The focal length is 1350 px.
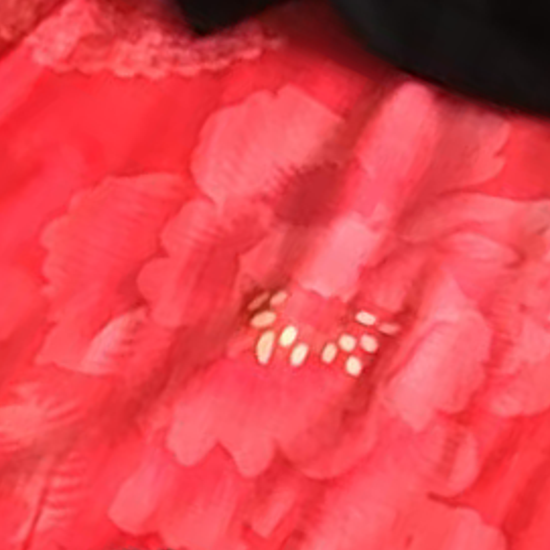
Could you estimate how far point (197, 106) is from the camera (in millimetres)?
677

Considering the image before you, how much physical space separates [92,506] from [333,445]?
10.4 cm

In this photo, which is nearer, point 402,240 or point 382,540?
point 382,540

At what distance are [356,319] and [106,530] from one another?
0.476 ft

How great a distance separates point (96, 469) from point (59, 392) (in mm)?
44

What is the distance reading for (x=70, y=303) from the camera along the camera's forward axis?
622 mm

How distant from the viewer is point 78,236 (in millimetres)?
640

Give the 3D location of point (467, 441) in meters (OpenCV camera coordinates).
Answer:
(0.083, 0.072, 0.574)

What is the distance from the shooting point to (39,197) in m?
0.65

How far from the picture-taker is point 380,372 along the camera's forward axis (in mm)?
590

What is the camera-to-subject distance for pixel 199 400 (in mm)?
578

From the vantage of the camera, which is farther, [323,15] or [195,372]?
[323,15]

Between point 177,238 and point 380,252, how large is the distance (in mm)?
95

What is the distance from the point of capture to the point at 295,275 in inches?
24.12

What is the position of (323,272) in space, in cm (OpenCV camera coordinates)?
(2.2, -0.1, 61.6)

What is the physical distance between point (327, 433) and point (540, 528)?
99 mm

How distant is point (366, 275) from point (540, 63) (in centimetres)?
14.2

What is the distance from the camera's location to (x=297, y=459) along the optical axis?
569 millimetres

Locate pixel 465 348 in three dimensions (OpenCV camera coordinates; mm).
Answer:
(85, 33, 596)

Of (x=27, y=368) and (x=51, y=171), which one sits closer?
(x=27, y=368)

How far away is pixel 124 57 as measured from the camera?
2.261ft
